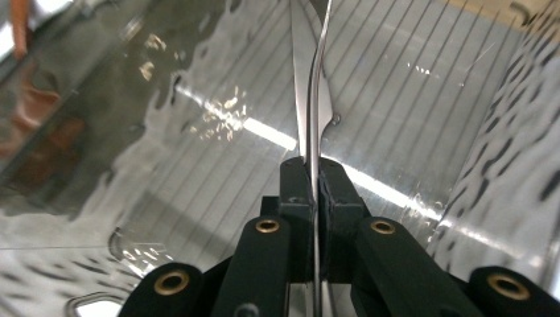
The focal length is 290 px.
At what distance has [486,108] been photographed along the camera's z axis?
0.165 meters

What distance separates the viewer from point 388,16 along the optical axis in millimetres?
186

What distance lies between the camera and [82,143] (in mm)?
147

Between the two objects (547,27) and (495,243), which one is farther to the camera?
(547,27)

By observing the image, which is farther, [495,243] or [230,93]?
[230,93]

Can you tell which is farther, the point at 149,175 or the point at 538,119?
the point at 149,175

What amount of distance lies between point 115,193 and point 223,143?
69 millimetres

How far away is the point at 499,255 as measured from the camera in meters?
0.098

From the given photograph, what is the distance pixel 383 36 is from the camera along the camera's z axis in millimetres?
182

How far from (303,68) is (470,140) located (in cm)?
10.5

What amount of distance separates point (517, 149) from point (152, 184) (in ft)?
0.587

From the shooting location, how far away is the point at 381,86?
0.173 meters

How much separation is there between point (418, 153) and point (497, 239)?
0.218 feet

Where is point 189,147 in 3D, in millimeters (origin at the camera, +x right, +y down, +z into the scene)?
(-53, -7, 170)

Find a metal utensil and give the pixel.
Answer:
(311,99)

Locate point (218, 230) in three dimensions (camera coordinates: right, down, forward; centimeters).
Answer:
(-3.3, 3.9, 15.7)

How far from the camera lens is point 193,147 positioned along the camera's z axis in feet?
0.557

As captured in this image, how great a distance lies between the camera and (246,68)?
182mm
